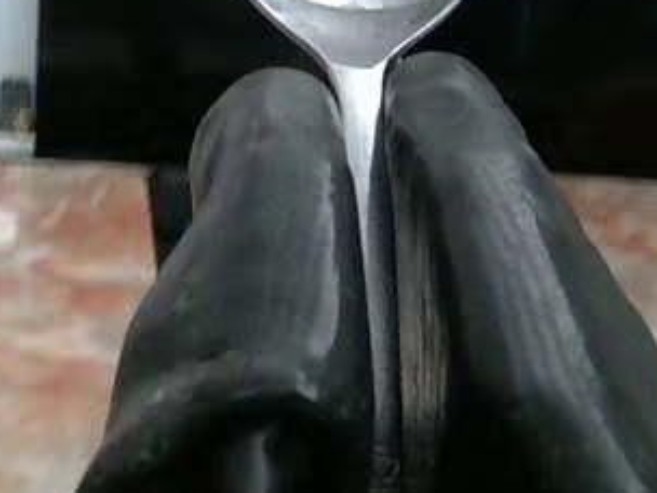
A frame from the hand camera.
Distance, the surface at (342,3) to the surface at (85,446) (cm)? It's about 37.2 centimeters.
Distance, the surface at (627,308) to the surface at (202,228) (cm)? It's about 3.5 centimeters.
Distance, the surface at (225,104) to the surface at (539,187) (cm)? It's about 3.5 centimeters.
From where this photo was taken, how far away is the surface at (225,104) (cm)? It's roughly 9.1 centimeters from the lens.
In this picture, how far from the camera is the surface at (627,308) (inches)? Its depth is about 2.8 inches.
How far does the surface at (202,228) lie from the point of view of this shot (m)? 0.071 meters, roughly.
